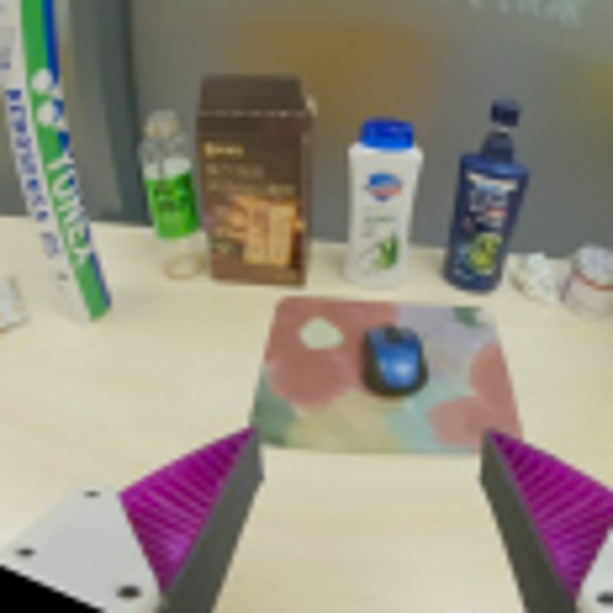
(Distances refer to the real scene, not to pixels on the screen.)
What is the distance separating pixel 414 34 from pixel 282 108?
0.262 metres

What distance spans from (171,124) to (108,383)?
11.42 inches

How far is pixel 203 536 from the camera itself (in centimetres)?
9.8

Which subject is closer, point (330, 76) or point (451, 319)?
point (451, 319)

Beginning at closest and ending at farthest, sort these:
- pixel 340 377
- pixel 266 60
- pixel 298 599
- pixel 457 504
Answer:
pixel 298 599 < pixel 457 504 < pixel 340 377 < pixel 266 60

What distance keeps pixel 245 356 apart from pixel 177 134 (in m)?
0.257

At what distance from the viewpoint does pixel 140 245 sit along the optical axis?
2.158 feet

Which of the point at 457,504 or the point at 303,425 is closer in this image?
the point at 457,504

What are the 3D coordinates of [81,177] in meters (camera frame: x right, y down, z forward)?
(-0.436, -0.232, 0.783)

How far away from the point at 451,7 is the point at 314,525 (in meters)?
0.622

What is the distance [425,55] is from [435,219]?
266mm

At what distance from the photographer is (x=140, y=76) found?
25.05 inches

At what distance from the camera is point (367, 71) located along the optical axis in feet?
1.909

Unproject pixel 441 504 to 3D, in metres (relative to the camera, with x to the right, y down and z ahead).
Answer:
(0.108, 0.170, 0.355)

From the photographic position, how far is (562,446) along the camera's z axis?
0.383m

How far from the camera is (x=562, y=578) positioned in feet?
0.233

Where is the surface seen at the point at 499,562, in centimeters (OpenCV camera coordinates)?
(14.6, 21.3, 30.8)

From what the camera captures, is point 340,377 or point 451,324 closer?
point 340,377

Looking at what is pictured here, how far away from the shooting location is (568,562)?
77 mm

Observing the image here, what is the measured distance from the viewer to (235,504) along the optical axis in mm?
127

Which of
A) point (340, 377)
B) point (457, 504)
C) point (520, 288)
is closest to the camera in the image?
point (457, 504)

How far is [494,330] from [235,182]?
0.337 meters

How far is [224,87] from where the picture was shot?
1.397 feet
